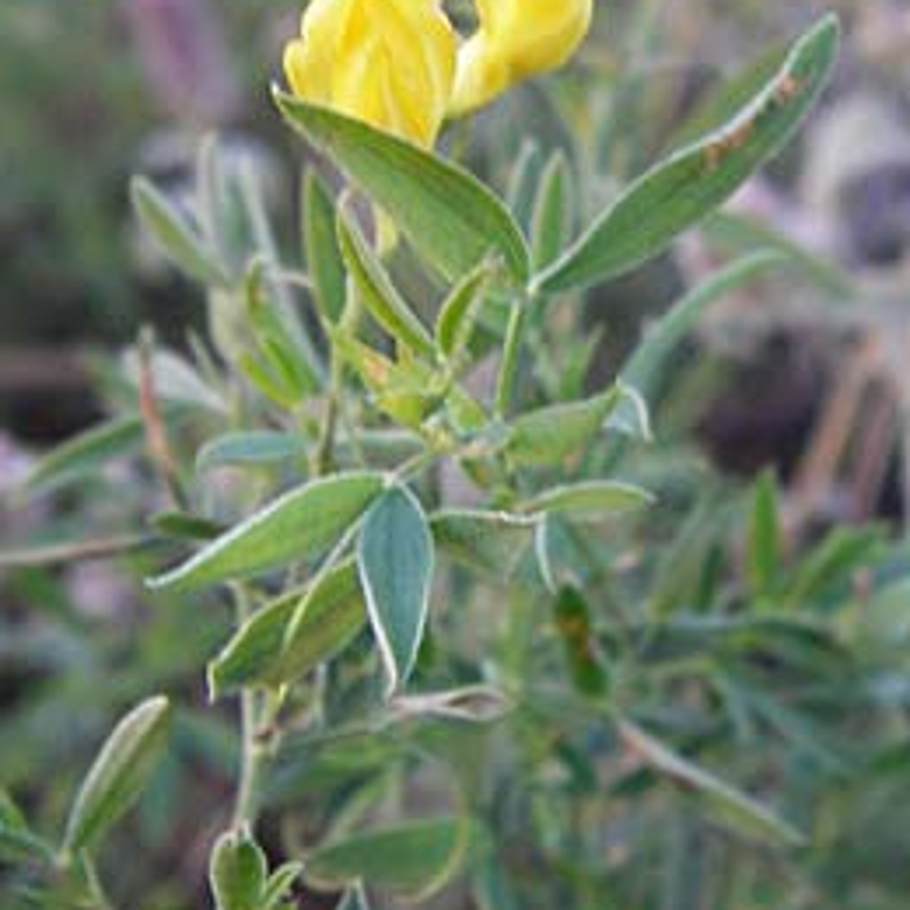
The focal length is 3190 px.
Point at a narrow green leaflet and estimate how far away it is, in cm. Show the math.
Location: (698, 173)
Edge pixels: (547, 292), (838, 40)
Size in the image = √((838 - 547)² + (292 - 40)²) = 385 px
Actual size ≈ 2.1 cm
Distance from the camera = focal length · actual size / size in the image = 3190 · 2.1 / 385 = 17.4 cm
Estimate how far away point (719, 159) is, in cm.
17.0
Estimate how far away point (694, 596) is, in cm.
21.2
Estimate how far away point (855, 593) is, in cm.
21.5
